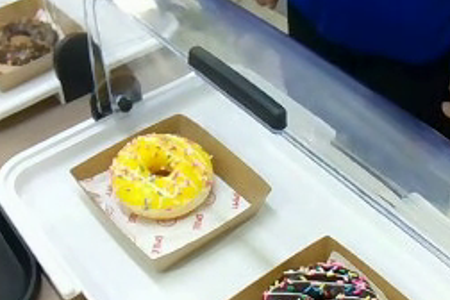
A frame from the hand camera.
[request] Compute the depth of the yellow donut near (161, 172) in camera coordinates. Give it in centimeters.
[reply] 59.6
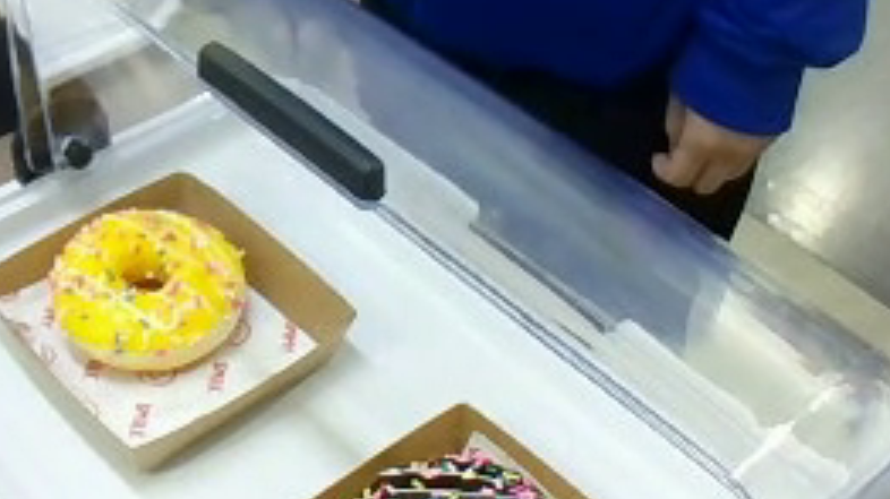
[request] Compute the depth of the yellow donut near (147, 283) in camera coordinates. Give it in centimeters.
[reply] 59.6
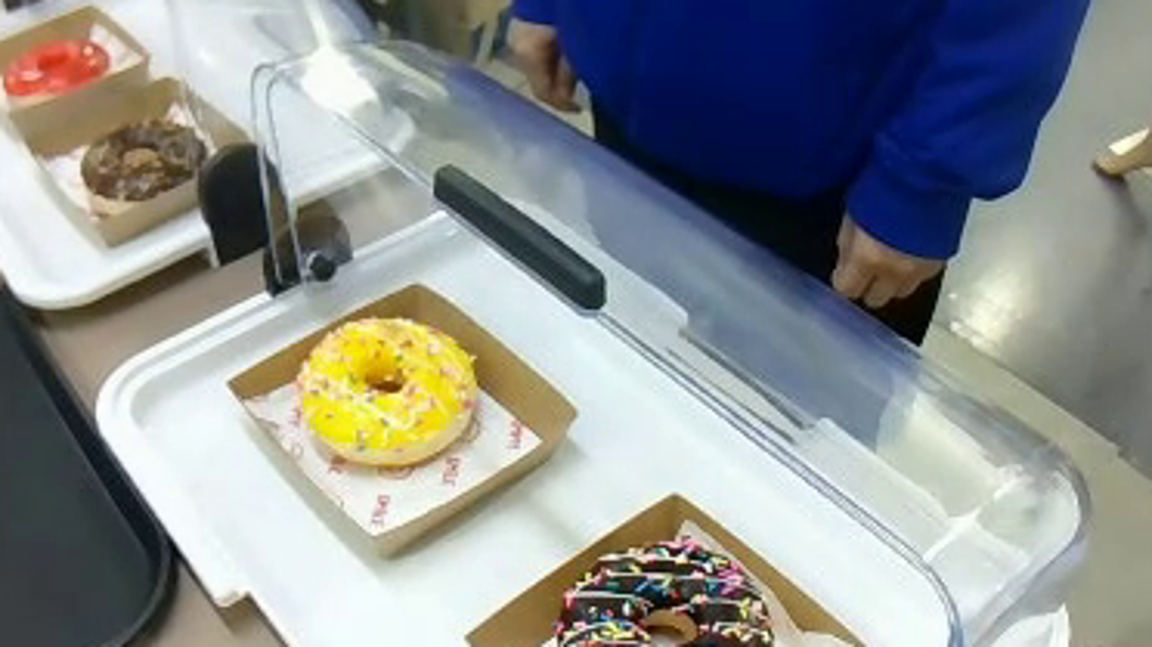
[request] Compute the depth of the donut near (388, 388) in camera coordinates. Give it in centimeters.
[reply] 59.6
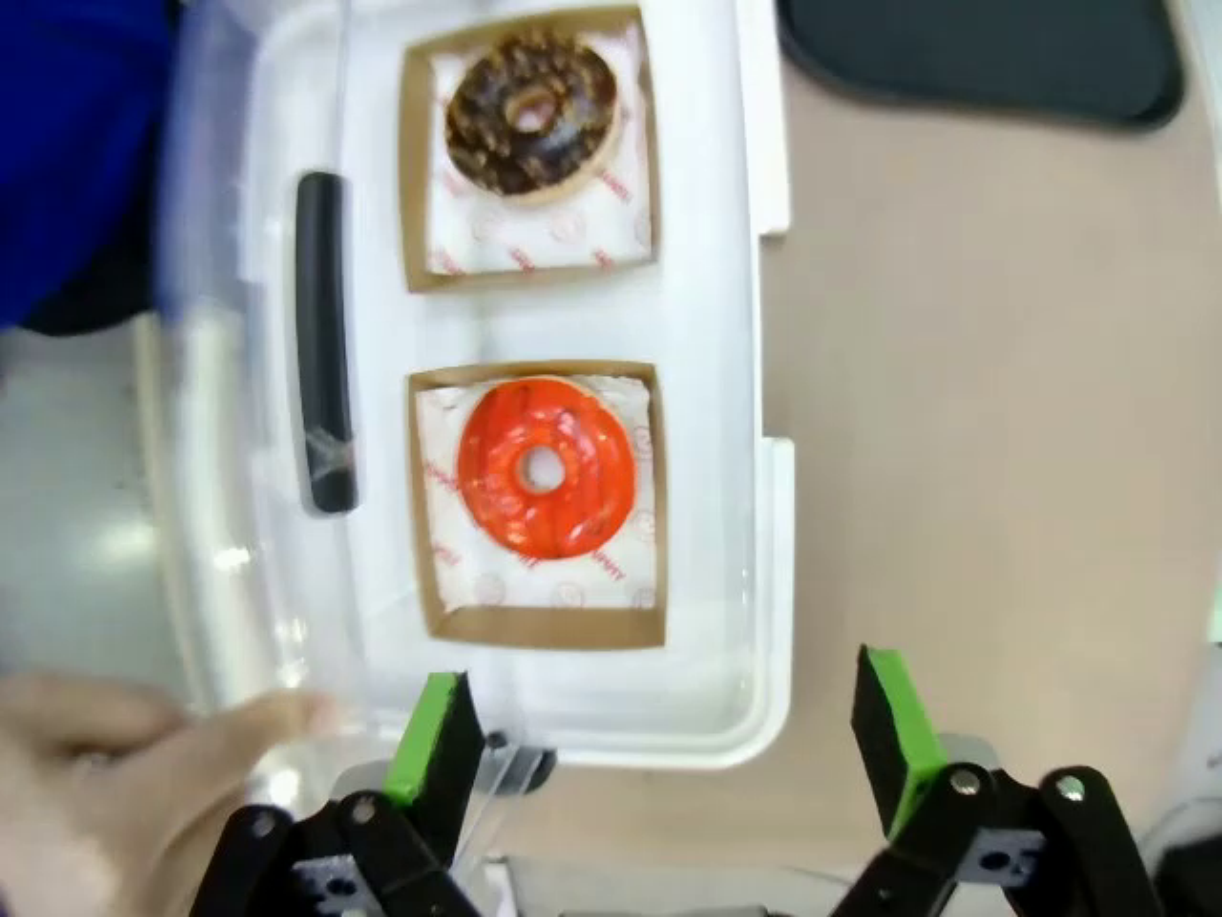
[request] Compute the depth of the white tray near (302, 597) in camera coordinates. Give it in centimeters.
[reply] 39.9
